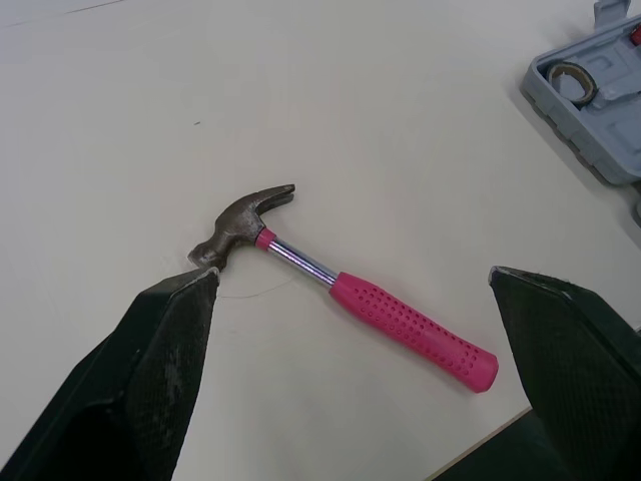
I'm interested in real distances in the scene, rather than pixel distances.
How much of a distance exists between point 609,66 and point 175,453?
0.40 meters

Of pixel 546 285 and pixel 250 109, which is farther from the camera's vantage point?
pixel 250 109

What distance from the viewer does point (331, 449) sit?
0.21 meters

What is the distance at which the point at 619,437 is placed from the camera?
0.06 metres

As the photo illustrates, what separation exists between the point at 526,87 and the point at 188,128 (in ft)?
0.85

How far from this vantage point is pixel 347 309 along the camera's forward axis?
0.763 feet

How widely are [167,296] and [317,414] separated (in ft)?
0.53

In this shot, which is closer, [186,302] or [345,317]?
[186,302]

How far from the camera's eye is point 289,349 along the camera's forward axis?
22.2cm

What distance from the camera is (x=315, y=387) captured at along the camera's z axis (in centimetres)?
21.6

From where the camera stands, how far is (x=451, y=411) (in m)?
0.22

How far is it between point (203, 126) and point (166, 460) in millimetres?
240

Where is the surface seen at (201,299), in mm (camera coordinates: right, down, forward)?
(-27, 13, 88)

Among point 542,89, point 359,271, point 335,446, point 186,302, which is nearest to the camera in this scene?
point 186,302

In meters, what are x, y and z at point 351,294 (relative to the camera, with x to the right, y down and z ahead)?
(0.016, 0.030, 0.223)

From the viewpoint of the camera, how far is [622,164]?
0.27 m

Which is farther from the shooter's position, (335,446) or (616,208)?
(616,208)

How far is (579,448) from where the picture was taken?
0.224 ft

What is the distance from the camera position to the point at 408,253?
251 millimetres

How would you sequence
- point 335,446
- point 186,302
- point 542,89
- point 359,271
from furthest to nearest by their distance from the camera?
point 542,89 → point 359,271 → point 335,446 → point 186,302

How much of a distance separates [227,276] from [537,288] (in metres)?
0.18

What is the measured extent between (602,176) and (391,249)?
0.571 ft

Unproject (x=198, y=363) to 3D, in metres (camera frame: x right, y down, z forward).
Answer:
(-0.027, 0.026, 0.085)
